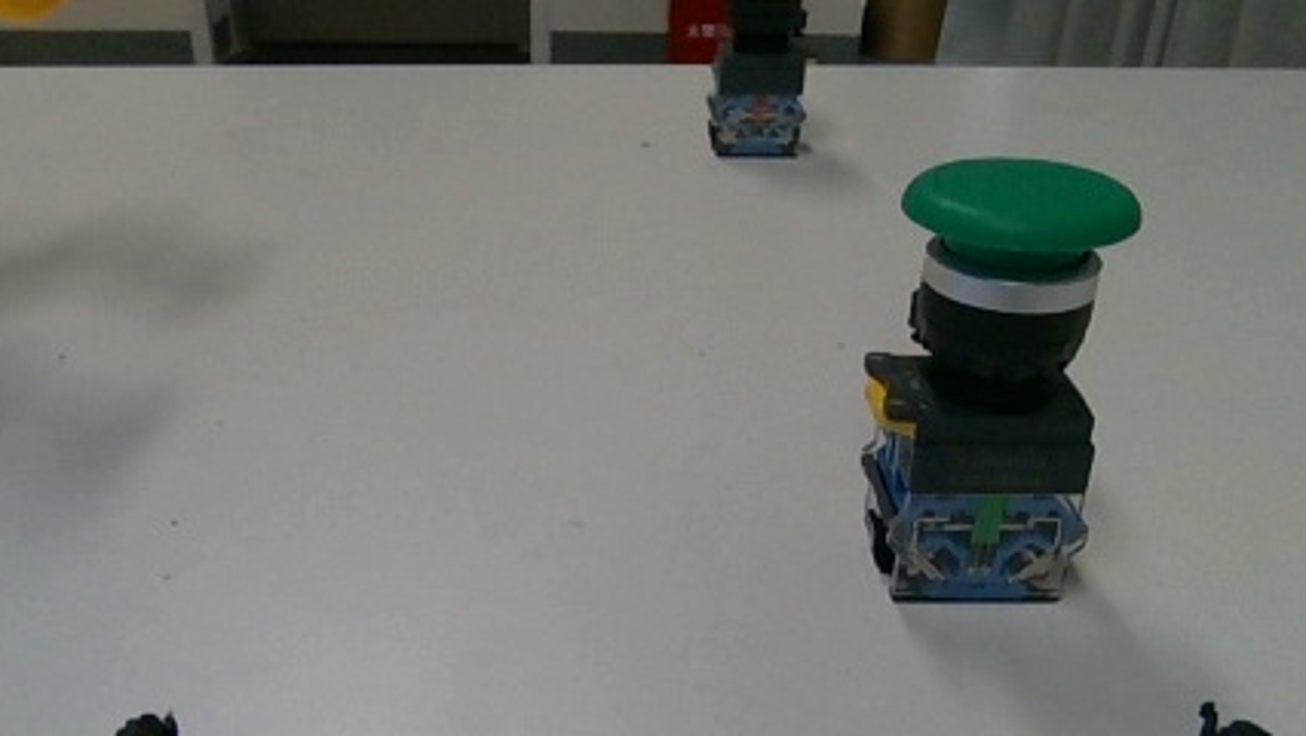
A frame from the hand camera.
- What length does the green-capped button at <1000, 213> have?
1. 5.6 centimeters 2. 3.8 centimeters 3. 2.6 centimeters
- 2
